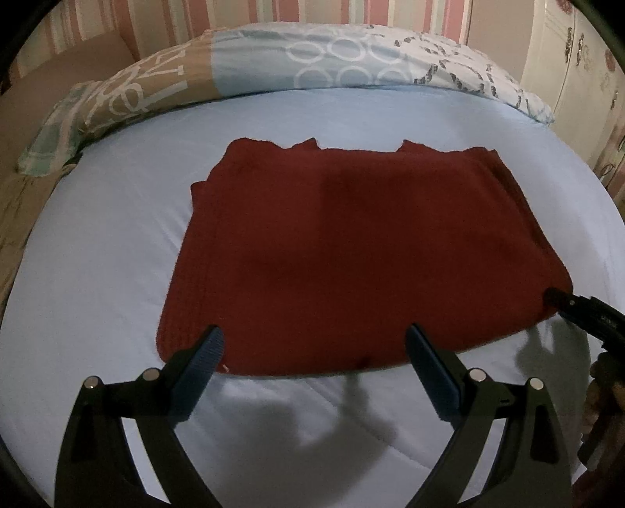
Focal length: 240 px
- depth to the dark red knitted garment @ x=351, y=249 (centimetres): 19.0
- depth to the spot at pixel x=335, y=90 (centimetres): 46.7
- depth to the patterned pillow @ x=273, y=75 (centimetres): 43.7
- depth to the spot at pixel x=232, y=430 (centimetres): 13.9
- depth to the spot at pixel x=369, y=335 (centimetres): 15.6
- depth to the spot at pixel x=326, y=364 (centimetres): 15.1
